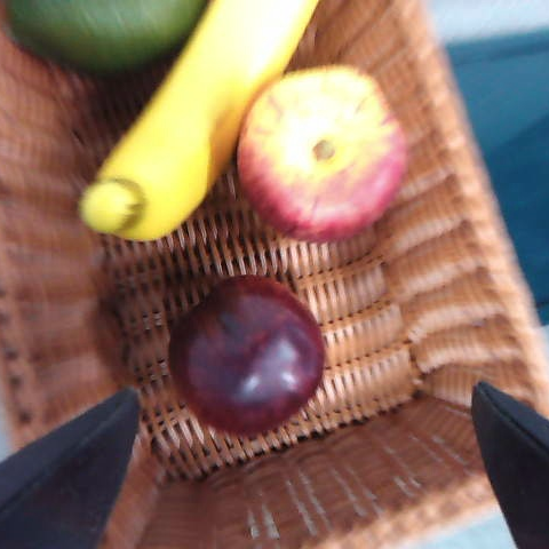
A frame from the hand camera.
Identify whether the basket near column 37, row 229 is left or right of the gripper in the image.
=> left
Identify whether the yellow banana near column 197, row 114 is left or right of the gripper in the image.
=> left
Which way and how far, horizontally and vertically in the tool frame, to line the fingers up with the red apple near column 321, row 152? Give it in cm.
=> right by 0.5 centimeters, up by 4.6 centimeters
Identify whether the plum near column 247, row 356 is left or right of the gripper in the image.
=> left
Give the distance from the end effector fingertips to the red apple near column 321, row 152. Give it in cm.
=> roughly 10.6 centimeters
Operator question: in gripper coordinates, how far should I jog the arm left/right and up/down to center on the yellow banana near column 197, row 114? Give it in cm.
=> left by 4.4 centimeters, up by 5.8 centimeters
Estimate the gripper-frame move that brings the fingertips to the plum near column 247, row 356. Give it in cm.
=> left by 2.2 centimeters, down by 2.0 centimeters, forward by 5.7 centimeters
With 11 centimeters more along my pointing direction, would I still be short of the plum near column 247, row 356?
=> nope
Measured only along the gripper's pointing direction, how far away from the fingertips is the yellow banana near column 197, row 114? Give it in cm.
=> roughly 11.0 centimeters
